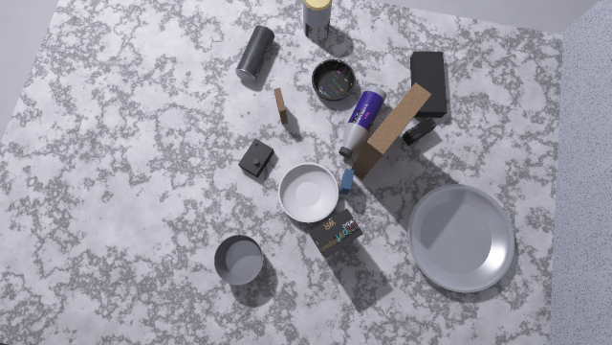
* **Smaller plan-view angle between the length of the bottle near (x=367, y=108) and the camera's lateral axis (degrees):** 63
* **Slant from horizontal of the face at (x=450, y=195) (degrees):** 33
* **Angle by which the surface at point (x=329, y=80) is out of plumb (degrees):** 90
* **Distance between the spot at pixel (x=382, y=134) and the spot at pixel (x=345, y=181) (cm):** 17
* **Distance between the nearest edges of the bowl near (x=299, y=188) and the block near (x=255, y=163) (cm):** 5
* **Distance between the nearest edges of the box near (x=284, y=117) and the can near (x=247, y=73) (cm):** 7
